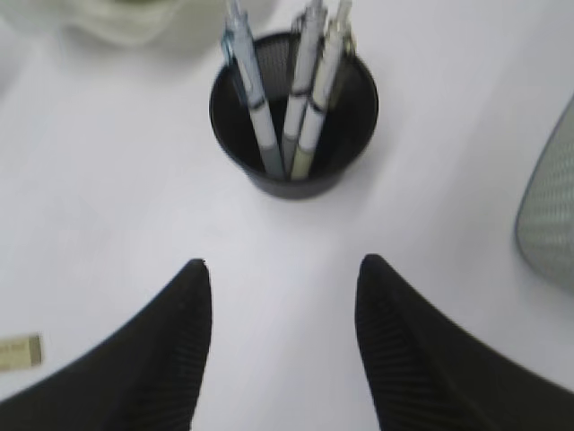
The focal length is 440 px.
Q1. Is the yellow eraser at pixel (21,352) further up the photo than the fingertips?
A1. No.

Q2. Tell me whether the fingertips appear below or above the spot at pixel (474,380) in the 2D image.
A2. In the 2D image, the fingertips are above the spot at pixel (474,380).

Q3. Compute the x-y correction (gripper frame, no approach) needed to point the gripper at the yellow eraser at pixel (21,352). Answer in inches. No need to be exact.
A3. It's 7 in left and 5 in down.

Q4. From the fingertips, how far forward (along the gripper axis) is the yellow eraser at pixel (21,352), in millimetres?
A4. About 129 mm, forward only.

